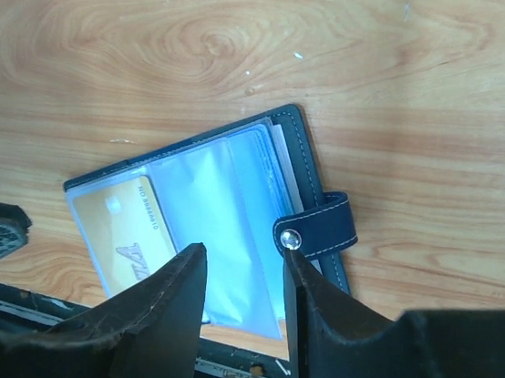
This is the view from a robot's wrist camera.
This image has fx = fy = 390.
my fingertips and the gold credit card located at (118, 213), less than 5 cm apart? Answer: no
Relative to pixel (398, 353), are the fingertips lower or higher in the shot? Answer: higher
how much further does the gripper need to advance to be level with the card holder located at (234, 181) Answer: 1.8 in
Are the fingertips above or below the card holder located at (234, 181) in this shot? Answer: below
